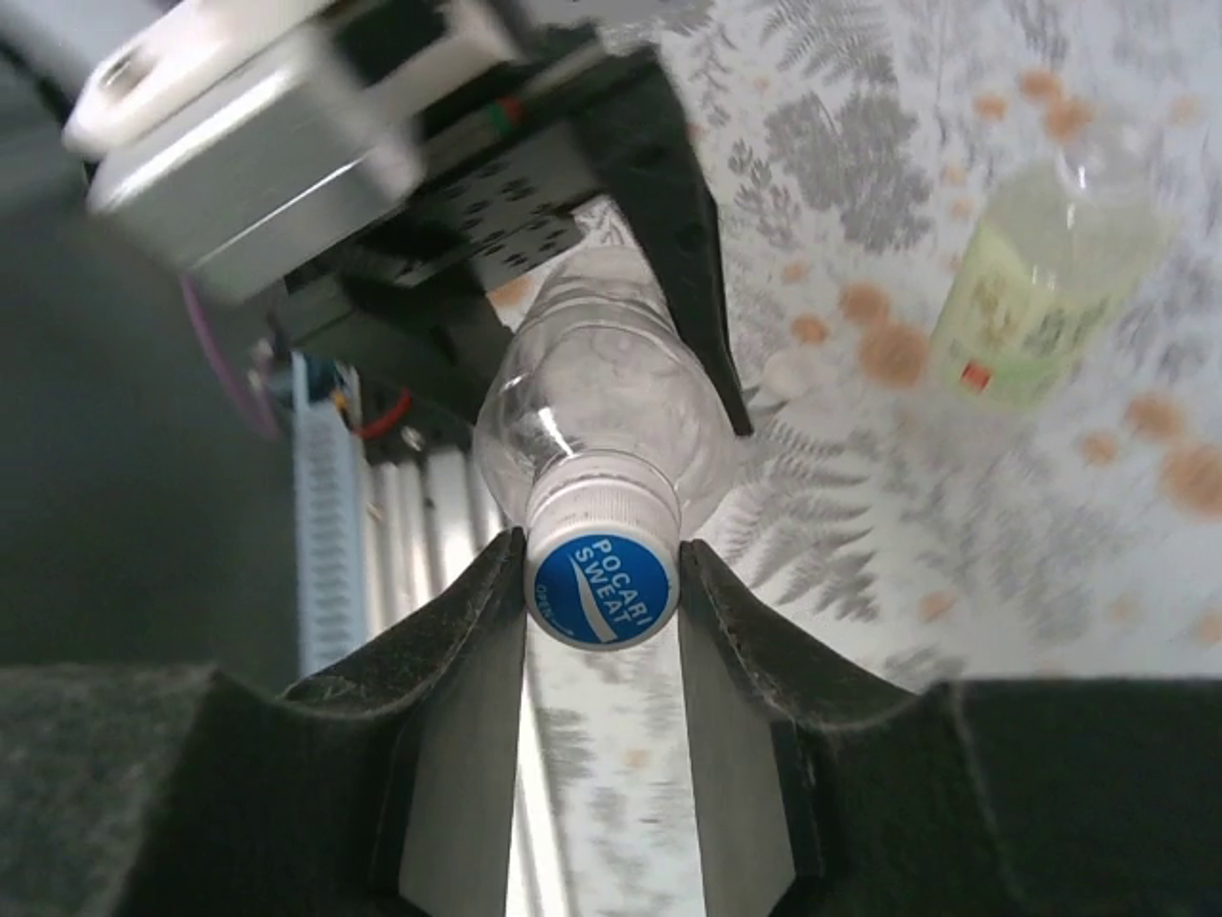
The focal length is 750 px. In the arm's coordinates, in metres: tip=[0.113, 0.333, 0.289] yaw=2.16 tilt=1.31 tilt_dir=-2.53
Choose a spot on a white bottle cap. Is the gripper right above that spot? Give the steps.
White bottle cap: pixel (604, 507)
Where the gripper would land: (653, 713)
Offset right in the image ≈ 0.001 m
Offset up in the image ≈ 0.004 m
Image right, in the arm's axes = (cos(yaw), sin(yaw)) = (cos(2.16), sin(2.16)) = (-0.556, 0.831)
Image up, in the arm's axes = (-sin(yaw), cos(yaw)) = (-0.831, -0.556)
Move = offset right × image right + offset up × image up = 0.001 × (-0.556, 0.831) + 0.004 × (-0.831, -0.556) = (-0.004, -0.001) m
Target = tip + move = (0.113, 0.333) + (-0.004, -0.001) = (0.109, 0.332) m
Length of the move = √((-0.004)² + (-0.001)²) = 0.004 m
Lined up (within 0.02 m)? 0.004 < 0.02, so yes
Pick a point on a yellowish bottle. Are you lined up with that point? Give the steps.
Yellowish bottle: pixel (1072, 234)
Where the gripper would land: (653, 713)
Offset right in the image ≈ 0.160 m
Offset up in the image ≈ 0.141 m
Image right, in the arm's axes = (cos(yaw), sin(yaw)) = (cos(2.16), sin(2.16)) = (-0.556, 0.831)
Image up, in the arm's axes = (-sin(yaw), cos(yaw)) = (-0.831, -0.556)
Move = offset right × image right + offset up × image up = 0.160 × (-0.556, 0.831) + 0.141 × (-0.831, -0.556) = (-0.206, 0.055) m
Target = tip + move = (0.113, 0.333) + (-0.206, 0.055) = (-0.093, 0.388) m
Length of the move = √((-0.206)² + 0.055²) = 0.213 m
Lined up (within 0.02 m)? 0.213 ≥ 0.02, so no
